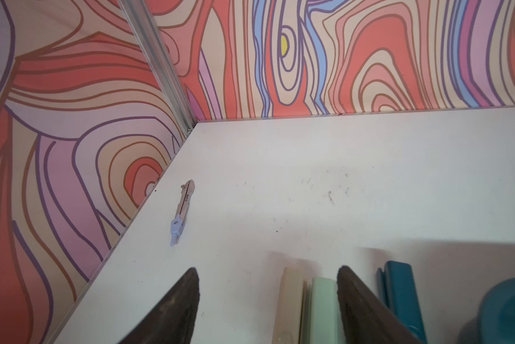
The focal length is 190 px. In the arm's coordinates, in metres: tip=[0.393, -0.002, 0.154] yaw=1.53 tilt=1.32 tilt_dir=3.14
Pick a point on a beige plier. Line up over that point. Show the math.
Beige plier: at (290, 299)
Where the gripper would land: (278, 331)
Offset right in the picture ≈ 0.012 m
Offset up in the picture ≈ 0.022 m
Picture right, in the arm's axes = (cos(yaw), sin(yaw)) = (cos(1.53), sin(1.53)) = (0.041, 0.999)
Picture up, in the arm's axes = (-sin(yaw), cos(yaw)) = (-0.999, 0.041)
Move = offset right × picture right + offset up × picture up = 0.012 × (0.041, 0.999) + 0.022 × (-0.999, 0.041) = (-0.021, 0.013) m
Target = tip + move = (0.393, -0.002) + (-0.021, 0.013) = (0.372, 0.011) m
Length of the move = √((-0.021)² + 0.013²) = 0.025 m
Already lined up (within 0.02 m)? 0.025 ≥ 0.02, so no
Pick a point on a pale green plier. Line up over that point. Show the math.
Pale green plier: at (323, 306)
Where the gripper would land: (278, 331)
Offset right in the picture ≈ 0.039 m
Offset up in the picture ≈ 0.015 m
Picture right, in the arm's axes = (cos(yaw), sin(yaw)) = (cos(1.53), sin(1.53)) = (0.041, 0.999)
Picture up, in the arm's axes = (-sin(yaw), cos(yaw)) = (-0.999, 0.041)
Move = offset right × picture right + offset up × picture up = 0.039 × (0.041, 0.999) + 0.015 × (-0.999, 0.041) = (-0.013, 0.040) m
Target = tip + move = (0.393, -0.002) + (-0.013, 0.040) = (0.380, 0.038) m
Length of the move = √((-0.013)² + 0.040²) = 0.042 m
Already lined up (within 0.02 m)? 0.042 ≥ 0.02, so no
